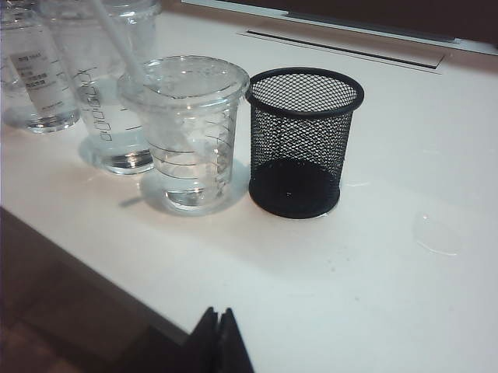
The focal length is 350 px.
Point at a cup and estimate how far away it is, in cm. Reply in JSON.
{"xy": [187, 105], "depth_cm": 23.3}
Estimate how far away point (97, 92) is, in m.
0.286
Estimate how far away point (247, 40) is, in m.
0.695
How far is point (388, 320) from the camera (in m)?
0.225
